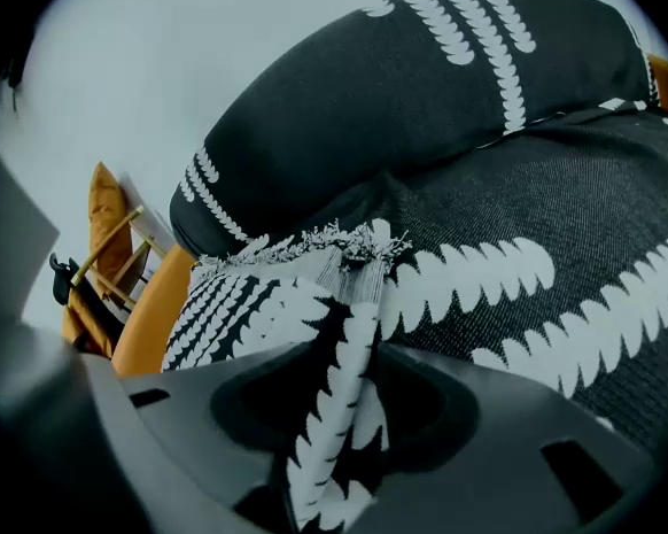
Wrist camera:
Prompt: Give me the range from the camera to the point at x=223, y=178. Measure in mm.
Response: 332

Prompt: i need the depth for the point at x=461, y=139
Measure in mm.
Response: 191

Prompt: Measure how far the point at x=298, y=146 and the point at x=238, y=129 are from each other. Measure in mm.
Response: 138

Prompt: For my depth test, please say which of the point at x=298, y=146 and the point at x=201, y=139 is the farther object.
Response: point at x=201, y=139

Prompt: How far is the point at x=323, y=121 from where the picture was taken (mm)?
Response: 228

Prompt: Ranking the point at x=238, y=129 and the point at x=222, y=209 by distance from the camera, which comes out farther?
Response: point at x=222, y=209

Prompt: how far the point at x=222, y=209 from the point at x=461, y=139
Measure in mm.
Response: 520

